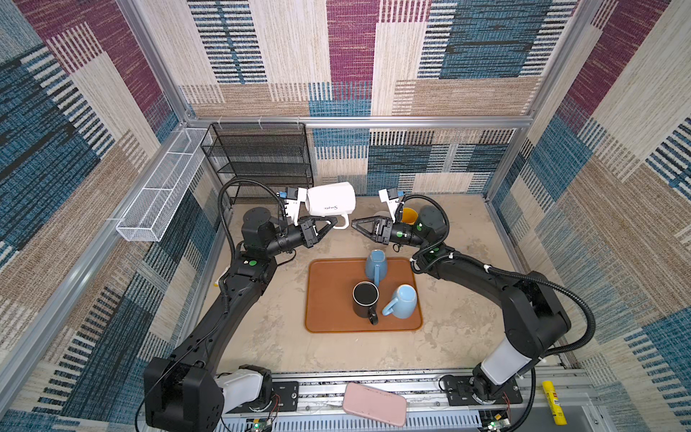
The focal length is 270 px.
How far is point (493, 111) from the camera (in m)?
0.97
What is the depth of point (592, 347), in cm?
76.0
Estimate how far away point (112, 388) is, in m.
0.65
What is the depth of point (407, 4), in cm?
71.5
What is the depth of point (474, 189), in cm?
125.6
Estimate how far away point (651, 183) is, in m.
0.59
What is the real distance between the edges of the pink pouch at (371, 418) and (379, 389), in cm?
6.9
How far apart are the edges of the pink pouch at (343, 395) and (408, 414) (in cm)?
17.2
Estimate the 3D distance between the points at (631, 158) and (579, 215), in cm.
19.7
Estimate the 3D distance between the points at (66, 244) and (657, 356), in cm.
126.9
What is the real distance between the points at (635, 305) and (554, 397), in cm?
31.0
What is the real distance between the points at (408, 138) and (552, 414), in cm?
94.7
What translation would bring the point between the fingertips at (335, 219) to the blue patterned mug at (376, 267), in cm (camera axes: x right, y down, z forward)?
12.9, 15.6, 21.0
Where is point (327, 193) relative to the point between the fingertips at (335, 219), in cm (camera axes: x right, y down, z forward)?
-1.8, -6.4, -2.6
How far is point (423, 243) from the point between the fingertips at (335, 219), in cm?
22.7
